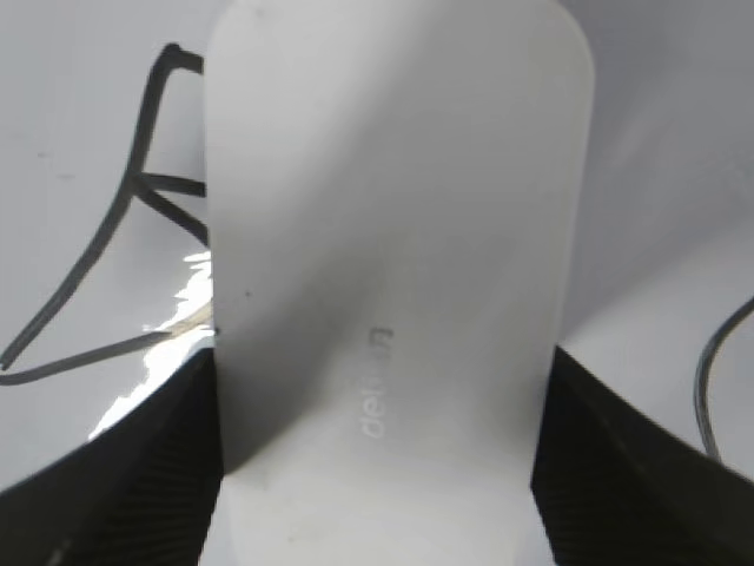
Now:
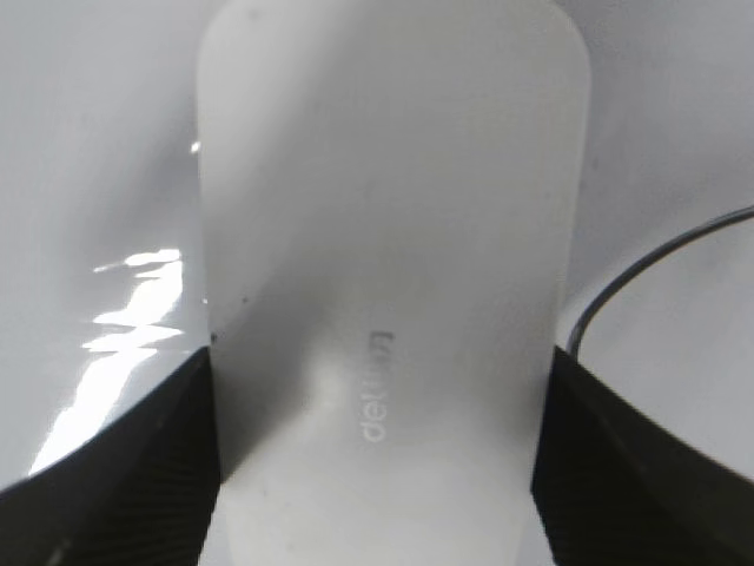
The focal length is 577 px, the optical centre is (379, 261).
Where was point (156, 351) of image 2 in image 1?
hidden
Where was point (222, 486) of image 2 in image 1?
moved
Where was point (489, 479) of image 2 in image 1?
hidden
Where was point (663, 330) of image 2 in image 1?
out of view
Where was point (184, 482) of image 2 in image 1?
on the gripper
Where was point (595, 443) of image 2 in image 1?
on the gripper
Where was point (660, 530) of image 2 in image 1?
on the gripper
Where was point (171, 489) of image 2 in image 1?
on the gripper
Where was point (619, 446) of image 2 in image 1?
on the gripper
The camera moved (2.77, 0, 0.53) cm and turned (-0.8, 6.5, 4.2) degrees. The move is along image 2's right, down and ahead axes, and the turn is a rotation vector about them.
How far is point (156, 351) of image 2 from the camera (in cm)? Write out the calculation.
Same point in image 1: hidden, so can't triangulate
Estimated depth ~ 14.7 cm
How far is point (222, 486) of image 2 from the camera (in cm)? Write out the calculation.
Same point in image 1: it moved, so can't triangulate
Estimated depth ~ 11.0 cm
